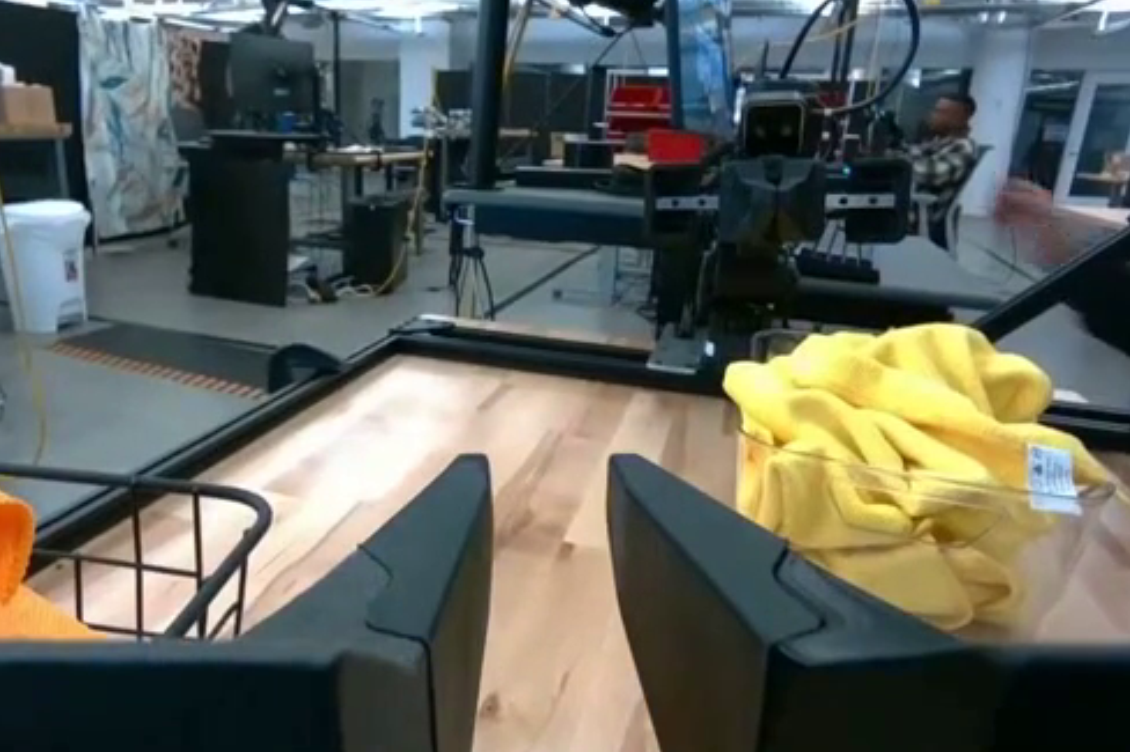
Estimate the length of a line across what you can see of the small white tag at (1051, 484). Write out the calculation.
Actual size ≈ 2.9 cm
Edge pixels: (1046, 447), (1055, 509)
Size in pixels = √((1055 − 1046)² + (509 − 447)²) = 63 px
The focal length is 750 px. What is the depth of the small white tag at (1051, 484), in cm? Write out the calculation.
Distance = focal length × actual size / size in pixels = 750 × 2.9 / 63 = 34.5 cm
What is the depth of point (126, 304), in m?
4.265
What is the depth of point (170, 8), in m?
5.277
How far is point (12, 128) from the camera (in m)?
3.513
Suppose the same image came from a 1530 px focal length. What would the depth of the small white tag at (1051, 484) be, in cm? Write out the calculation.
Distance = focal length × actual size / size in pixels = 1530 × 2.9 / 63 = 70.4 cm
